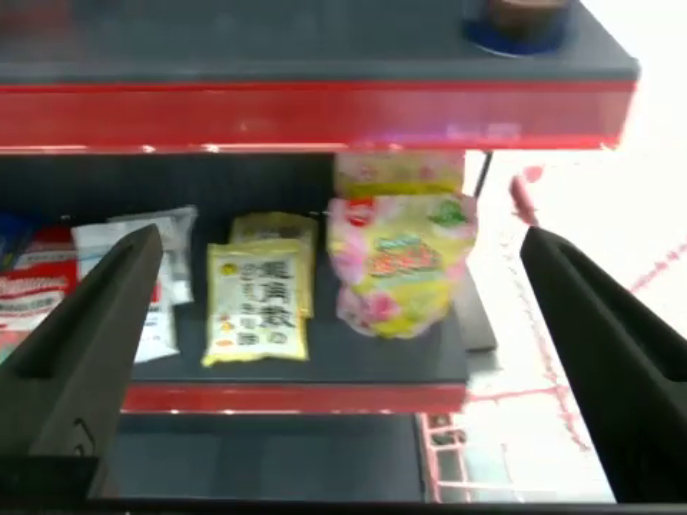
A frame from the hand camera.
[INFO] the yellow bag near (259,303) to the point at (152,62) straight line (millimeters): 398
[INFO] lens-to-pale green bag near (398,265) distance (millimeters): 550
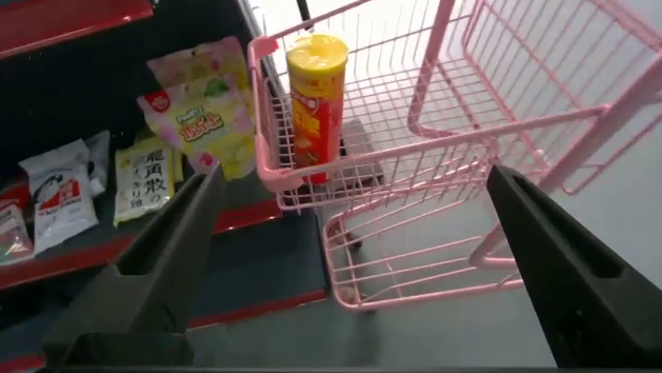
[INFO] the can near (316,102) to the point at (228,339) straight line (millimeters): 877
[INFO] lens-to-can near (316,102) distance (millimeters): 396
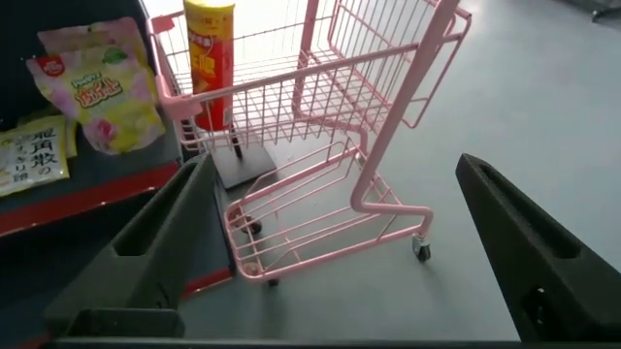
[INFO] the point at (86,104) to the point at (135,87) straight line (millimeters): 89
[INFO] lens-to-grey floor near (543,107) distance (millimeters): 1581
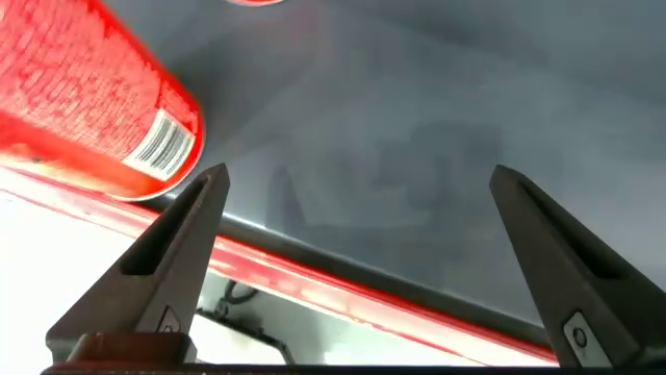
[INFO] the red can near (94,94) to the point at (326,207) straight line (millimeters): 100
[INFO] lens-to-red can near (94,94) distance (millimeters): 98
